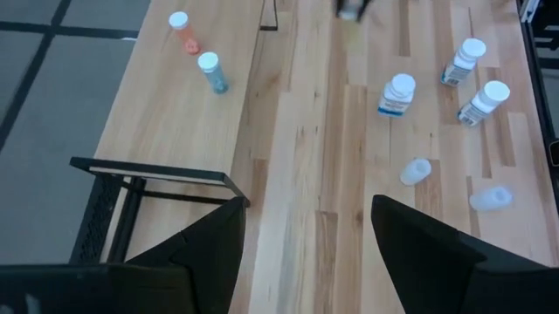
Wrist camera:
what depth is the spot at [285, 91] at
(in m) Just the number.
0.580
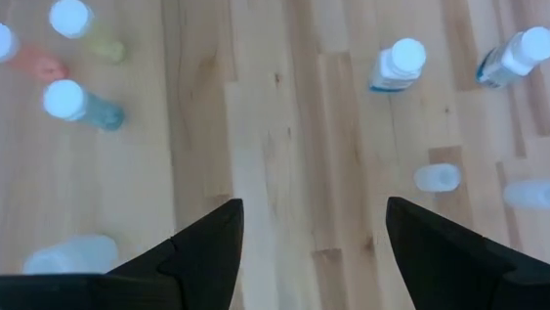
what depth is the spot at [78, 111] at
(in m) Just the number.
0.219
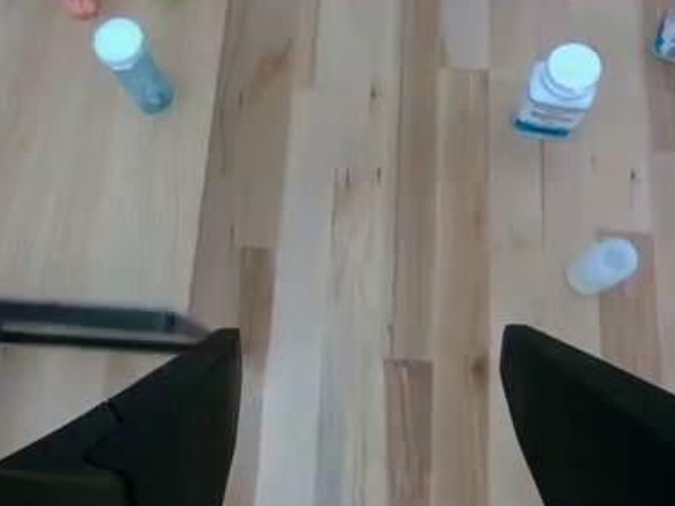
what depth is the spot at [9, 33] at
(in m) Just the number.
0.374
